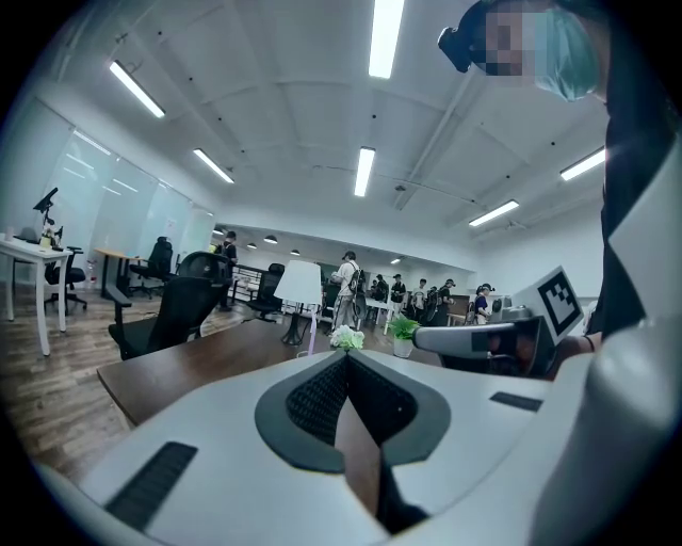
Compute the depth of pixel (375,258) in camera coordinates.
Approx. 16.8 feet
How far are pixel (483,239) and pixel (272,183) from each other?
Approx. 21.3 feet
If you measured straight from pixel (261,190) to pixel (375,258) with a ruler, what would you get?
Approx. 13.4 feet
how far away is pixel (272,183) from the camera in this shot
Approx. 13.7 feet
